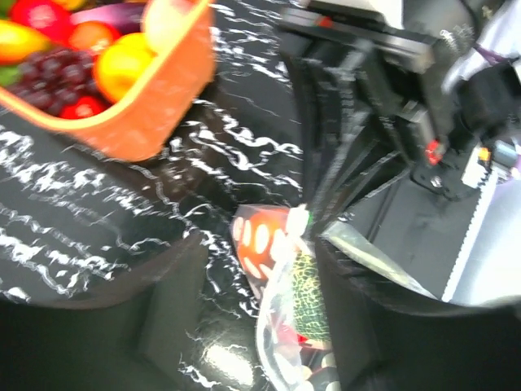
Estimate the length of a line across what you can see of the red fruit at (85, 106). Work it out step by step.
True size ~ 5.3 cm
Opposite edges: (60, 113), (102, 102)
Size in pixels = sqrt((102 - 60)**2 + (113 - 102)**2) = 43 px
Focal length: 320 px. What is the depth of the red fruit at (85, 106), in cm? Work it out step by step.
Distance = focal length * true size / size in pixels = 320 * 5.3 / 43 = 39.4 cm
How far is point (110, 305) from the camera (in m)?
0.060
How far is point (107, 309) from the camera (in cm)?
5.9
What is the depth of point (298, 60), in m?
0.144
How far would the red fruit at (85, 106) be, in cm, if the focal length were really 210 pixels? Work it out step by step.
Distance = focal length * true size / size in pixels = 210 * 5.3 / 43 = 25.9 cm
